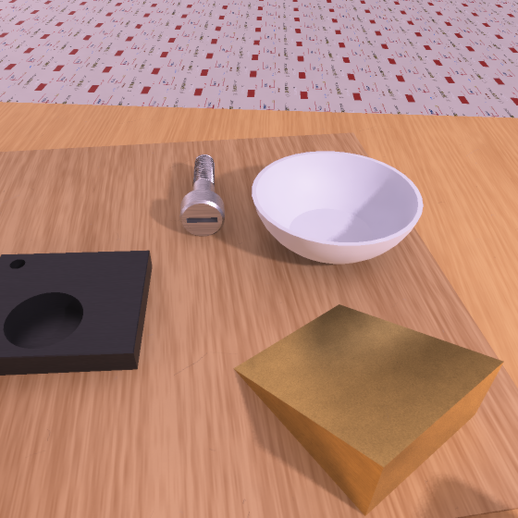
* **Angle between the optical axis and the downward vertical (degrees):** 49
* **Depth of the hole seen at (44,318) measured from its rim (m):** 0.013
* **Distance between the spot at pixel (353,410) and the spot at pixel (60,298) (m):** 0.177
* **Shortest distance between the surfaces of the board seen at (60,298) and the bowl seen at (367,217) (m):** 0.072
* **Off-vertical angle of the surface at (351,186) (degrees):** 36
